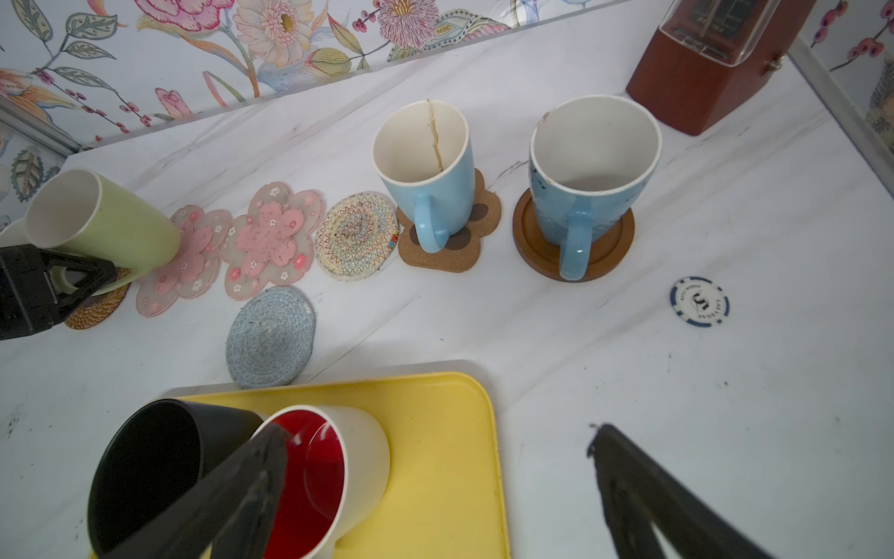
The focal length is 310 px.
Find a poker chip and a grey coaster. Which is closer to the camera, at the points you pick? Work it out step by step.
Poker chip: pixel (700, 301), depth ≈ 25.9 cm
Grey coaster: pixel (271, 332), depth ≈ 33.9 cm
Depths: 25.9 < 33.9
Answer: poker chip
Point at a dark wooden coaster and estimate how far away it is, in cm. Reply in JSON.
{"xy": [610, 247], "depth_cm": 28.4}
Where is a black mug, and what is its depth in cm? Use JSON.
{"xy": [178, 437], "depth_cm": 24.9}
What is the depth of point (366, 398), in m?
0.290
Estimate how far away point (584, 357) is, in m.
0.265
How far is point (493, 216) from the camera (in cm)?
33.0
